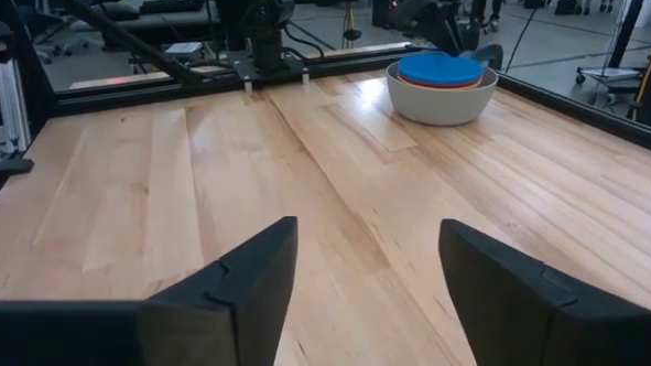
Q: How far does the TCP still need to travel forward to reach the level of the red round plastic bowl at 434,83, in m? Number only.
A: 0.390
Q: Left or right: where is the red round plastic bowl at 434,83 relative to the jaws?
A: right
